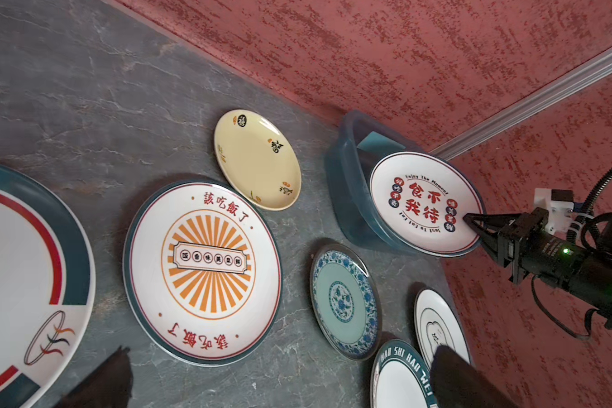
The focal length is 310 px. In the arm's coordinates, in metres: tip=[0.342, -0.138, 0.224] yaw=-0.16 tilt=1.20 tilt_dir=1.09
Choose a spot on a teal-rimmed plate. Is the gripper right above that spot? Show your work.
Teal-rimmed plate: at (344, 293)
Where the gripper would land: (97, 403)
Offset right in the image: about 0.295 m
Offset up in the image: about 0.137 m
Image right, in the arm's axes = (cos(yaw), sin(yaw)) = (cos(-0.16), sin(-0.16)) = (0.987, -0.159)
Image up, in the arm's axes = (-sin(yaw), cos(yaw)) = (0.159, 0.987)
Move = offset right * image right + offset up * image up = 0.295 * (0.987, -0.159) + 0.137 * (0.159, 0.987) = (0.313, 0.088) m
Goal = tip + move = (0.342, -0.138) + (0.313, 0.088) = (0.655, -0.050) m
Distance to move = sqrt(0.313^2 + 0.088^2) = 0.325 m
Lined up (within 0.02 m)? 0.325 >= 0.02, so no
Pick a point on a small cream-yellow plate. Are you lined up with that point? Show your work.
Small cream-yellow plate: at (256, 157)
Where the gripper would land: (97, 403)
Offset right in the image: about 0.124 m
Offset up in the image: about 0.291 m
Image right, in the arm's axes = (cos(yaw), sin(yaw)) = (cos(-0.16), sin(-0.16)) = (0.987, -0.159)
Image up, in the arm's axes = (-sin(yaw), cos(yaw)) = (0.159, 0.987)
Move = offset right * image right + offset up * image up = 0.124 * (0.987, -0.159) + 0.291 * (0.159, 0.987) = (0.169, 0.268) m
Goal = tip + move = (0.342, -0.138) + (0.169, 0.268) = (0.511, 0.130) m
Distance to move = sqrt(0.169^2 + 0.268^2) = 0.317 m
Lined up (within 0.02 m)? 0.317 >= 0.02, so no
